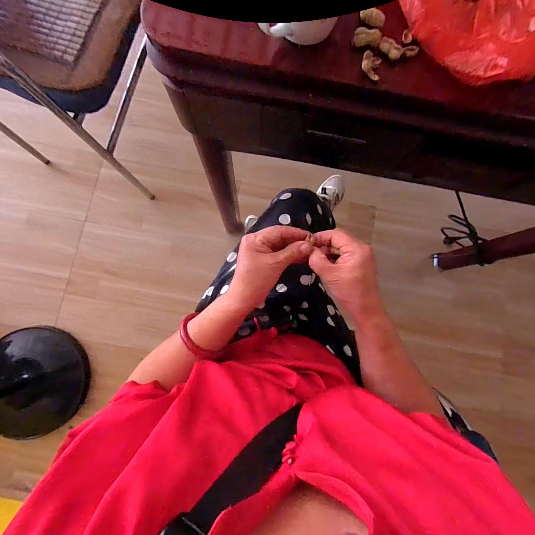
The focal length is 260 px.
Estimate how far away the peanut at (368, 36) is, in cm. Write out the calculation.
Edge pixels: (352, 37), (381, 37)
True size ~ 3.3 cm
Size in the image = 381 - 352 = 29 px
Distance = focal length * true size / size in the image = 260 * 3.3 / 29 = 29.6 cm
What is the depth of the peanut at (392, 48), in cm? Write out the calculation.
Edge pixels: (380, 40), (400, 57)
True size ~ 3.0 cm
Size in the image = sqrt((400 - 380)**2 + (57 - 40)**2) = 26 px
Distance = focal length * true size / size in the image = 260 * 3.0 / 26 = 30.0 cm
